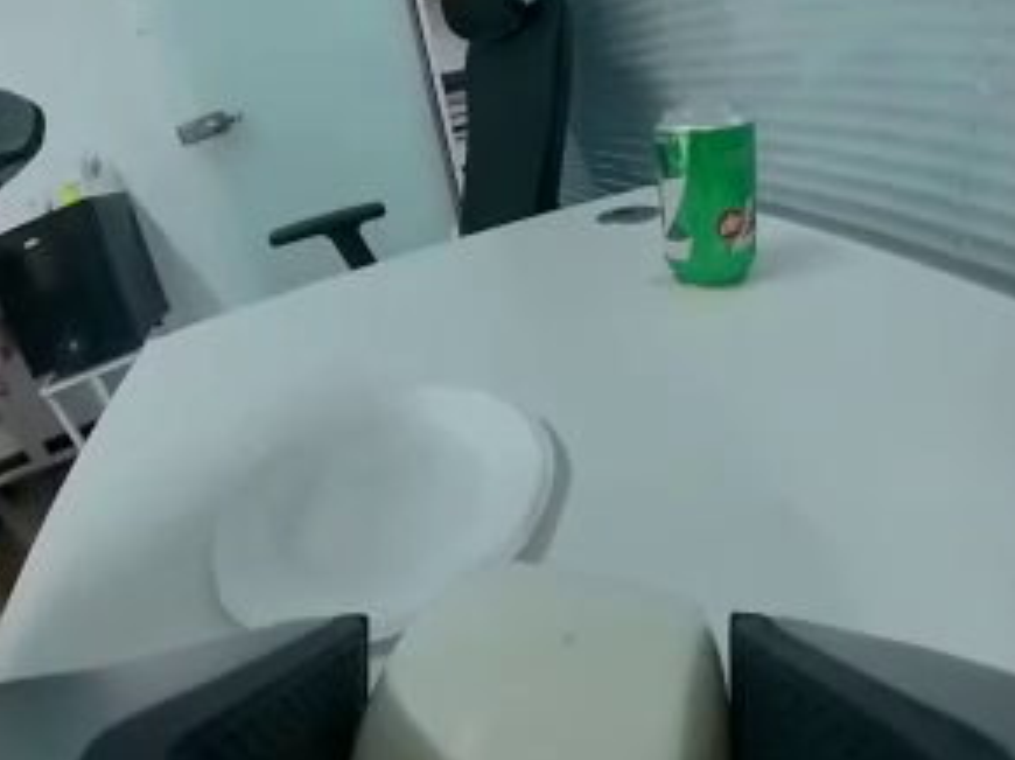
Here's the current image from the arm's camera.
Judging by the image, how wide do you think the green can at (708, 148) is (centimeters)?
6.1 centimeters.
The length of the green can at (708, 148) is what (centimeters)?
11.2 centimeters.
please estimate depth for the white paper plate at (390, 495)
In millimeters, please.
227 millimeters.
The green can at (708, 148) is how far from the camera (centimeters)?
30.4 centimeters.
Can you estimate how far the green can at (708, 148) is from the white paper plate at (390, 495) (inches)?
10.5 inches.
